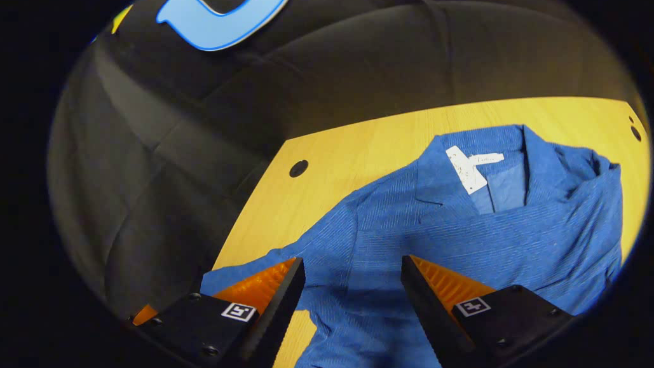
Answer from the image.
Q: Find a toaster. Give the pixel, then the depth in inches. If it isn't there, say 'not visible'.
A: not visible
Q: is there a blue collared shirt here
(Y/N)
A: Y.
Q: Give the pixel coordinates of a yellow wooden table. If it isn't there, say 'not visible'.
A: [350, 150]
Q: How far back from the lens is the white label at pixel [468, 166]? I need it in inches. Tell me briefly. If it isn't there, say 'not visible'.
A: 9.3 in, roughly.
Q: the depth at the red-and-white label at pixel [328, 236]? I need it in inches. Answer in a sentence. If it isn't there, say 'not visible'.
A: not visible
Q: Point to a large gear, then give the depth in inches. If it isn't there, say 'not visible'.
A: not visible
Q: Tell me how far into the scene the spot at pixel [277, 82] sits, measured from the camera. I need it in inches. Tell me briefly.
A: Roughly 15.5 in from the viewpoint.
